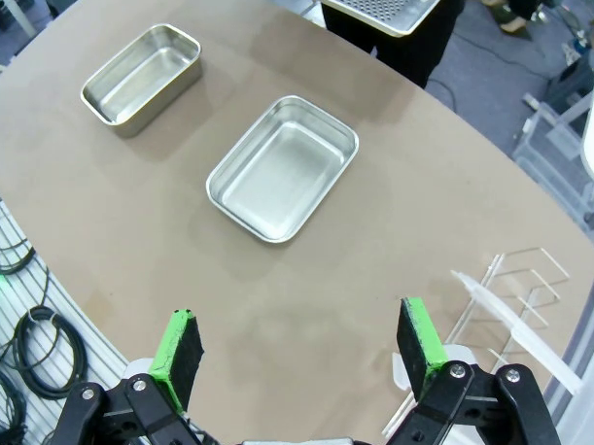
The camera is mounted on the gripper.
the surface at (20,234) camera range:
0.582 metres.
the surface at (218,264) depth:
0.446 metres.
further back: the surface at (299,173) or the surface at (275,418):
The surface at (299,173).
